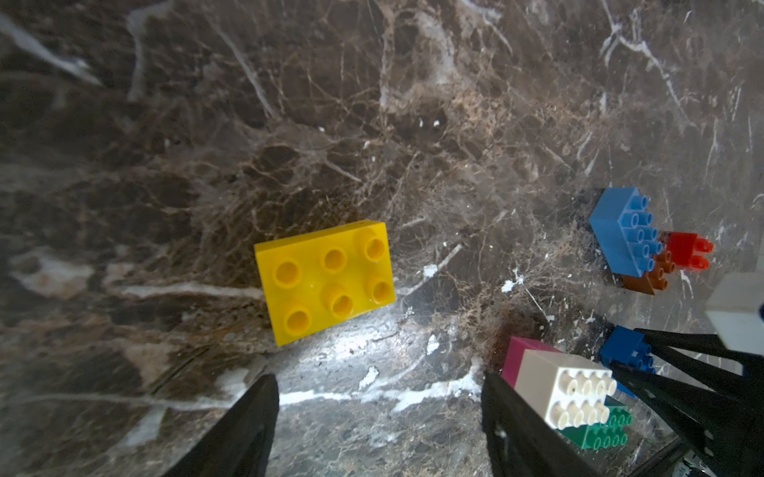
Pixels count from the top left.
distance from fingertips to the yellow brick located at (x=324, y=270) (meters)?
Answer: ~0.044 meters
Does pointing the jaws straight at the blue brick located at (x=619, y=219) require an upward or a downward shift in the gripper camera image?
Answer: up
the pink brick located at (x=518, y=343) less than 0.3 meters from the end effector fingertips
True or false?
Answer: true
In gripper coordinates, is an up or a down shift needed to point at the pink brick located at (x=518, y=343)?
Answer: down
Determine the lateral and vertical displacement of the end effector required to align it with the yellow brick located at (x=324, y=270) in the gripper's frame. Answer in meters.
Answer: left by 0.019 meters, then up by 0.035 meters
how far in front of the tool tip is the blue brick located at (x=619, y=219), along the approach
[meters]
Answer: ~0.111 meters
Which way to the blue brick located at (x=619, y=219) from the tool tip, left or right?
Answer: right
